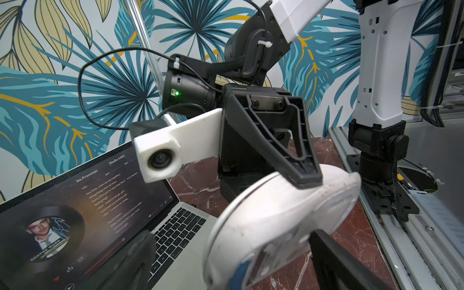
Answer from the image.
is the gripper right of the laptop yep
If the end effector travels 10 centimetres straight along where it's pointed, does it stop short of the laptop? yep
